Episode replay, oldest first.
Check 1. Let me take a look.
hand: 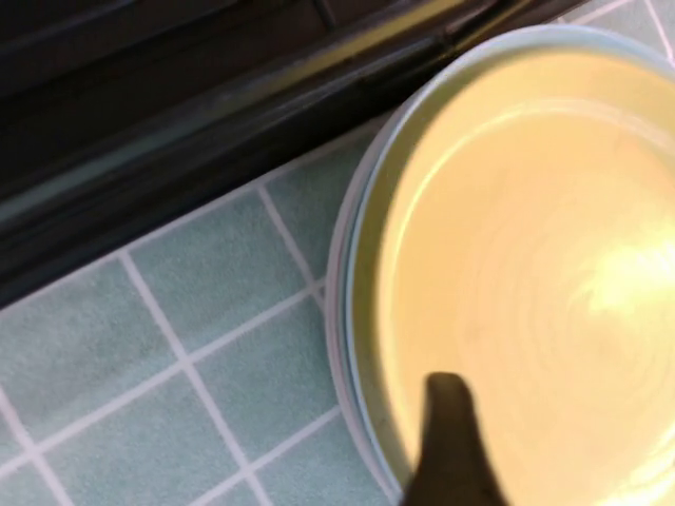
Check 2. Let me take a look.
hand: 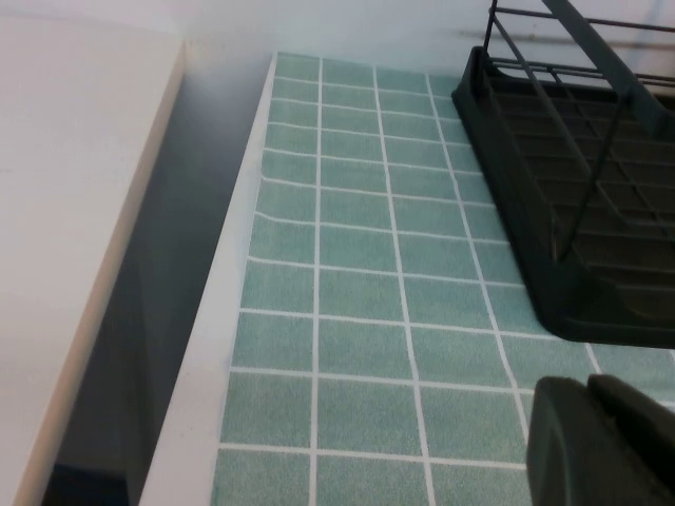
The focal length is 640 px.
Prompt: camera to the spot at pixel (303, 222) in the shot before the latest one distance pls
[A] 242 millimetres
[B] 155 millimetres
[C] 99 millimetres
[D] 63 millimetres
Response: [A]

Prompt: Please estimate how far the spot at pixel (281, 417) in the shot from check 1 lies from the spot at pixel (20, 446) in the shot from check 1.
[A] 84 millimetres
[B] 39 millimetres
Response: [A]

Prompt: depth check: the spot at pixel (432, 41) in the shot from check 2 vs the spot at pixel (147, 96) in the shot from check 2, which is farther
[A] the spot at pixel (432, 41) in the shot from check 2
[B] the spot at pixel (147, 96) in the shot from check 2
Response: [A]

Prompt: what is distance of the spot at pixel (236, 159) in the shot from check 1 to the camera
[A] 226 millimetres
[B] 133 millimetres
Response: [A]

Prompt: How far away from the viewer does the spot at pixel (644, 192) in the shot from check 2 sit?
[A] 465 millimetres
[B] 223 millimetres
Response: [A]

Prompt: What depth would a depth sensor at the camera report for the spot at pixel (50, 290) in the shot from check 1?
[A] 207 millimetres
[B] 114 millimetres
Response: [A]

